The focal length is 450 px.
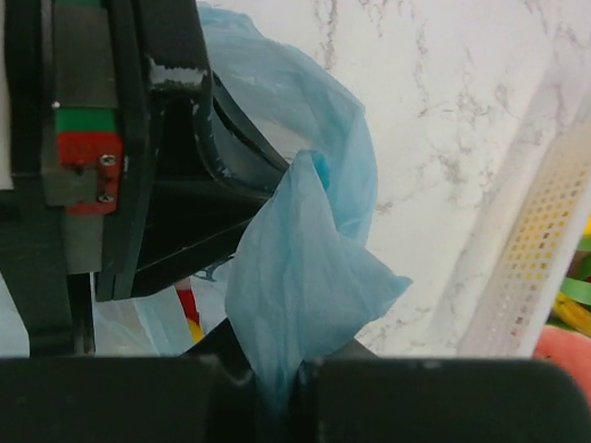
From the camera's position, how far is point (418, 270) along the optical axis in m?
0.440

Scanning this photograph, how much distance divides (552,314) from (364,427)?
50.8cm

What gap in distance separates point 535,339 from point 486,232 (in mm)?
141

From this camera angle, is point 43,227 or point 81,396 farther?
point 43,227

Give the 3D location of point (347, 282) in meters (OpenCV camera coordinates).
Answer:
(0.011, 0.013, 0.098)

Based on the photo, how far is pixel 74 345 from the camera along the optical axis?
0.120 metres

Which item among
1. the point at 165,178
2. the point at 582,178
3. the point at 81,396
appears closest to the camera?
the point at 81,396

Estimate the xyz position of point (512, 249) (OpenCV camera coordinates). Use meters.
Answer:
(0.217, 0.028, 0.449)

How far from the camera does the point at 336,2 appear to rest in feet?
1.346

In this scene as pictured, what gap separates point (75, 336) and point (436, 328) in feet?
1.281

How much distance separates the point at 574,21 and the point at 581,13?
0.015m

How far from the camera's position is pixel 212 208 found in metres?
0.133

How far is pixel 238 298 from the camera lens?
99 mm

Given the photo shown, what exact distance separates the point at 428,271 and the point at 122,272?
37.4 centimetres

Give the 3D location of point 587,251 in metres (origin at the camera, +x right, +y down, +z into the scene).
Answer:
(0.267, 0.027, 0.411)

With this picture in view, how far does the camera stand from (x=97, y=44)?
6.2 centimetres

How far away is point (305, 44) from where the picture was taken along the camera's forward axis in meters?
0.401

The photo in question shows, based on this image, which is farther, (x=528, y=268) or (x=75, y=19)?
(x=528, y=268)

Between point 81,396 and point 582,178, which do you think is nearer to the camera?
point 81,396

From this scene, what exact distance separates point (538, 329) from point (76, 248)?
14.26 inches

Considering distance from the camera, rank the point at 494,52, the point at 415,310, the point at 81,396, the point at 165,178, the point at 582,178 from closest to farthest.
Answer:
the point at 81,396
the point at 165,178
the point at 582,178
the point at 415,310
the point at 494,52

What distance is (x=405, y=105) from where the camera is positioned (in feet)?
1.423

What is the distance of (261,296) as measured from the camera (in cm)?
9.8
